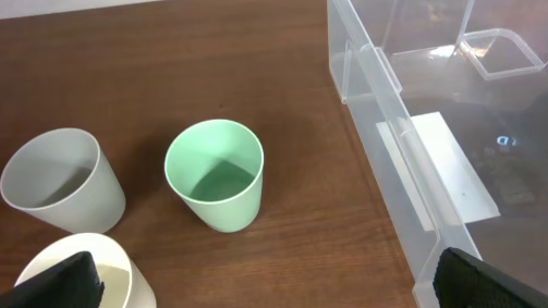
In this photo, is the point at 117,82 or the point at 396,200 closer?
the point at 396,200

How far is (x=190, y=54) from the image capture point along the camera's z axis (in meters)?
0.471

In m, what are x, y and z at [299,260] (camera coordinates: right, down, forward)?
(0.022, 0.092, 0.308)

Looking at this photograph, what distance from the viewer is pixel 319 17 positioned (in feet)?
1.632

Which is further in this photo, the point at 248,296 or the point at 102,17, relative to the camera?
the point at 102,17

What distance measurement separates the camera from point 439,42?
17.40 inches

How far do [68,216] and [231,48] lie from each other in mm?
293

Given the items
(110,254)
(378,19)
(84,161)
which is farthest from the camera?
(378,19)

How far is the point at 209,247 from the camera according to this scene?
1.051ft

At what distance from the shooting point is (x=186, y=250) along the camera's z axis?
1.048 feet

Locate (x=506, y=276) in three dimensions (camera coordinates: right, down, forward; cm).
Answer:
(4.9, 2.6, 7.6)

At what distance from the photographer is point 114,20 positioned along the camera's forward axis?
52.7 cm

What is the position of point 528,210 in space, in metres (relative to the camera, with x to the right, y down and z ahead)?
(0.231, 0.051, 0.320)

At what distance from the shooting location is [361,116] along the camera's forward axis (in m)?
0.346

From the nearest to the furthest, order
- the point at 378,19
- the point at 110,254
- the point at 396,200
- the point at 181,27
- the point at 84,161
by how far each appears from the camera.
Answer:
the point at 110,254
the point at 396,200
the point at 84,161
the point at 378,19
the point at 181,27

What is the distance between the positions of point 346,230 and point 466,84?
235 mm

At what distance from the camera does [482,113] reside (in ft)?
1.258

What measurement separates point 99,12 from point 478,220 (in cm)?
58.0

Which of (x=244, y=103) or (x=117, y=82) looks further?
(x=117, y=82)

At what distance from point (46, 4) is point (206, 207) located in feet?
1.634

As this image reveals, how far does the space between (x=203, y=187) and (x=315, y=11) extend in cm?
31.9

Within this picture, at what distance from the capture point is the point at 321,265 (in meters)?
0.305

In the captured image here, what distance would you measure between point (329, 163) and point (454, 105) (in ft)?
0.531
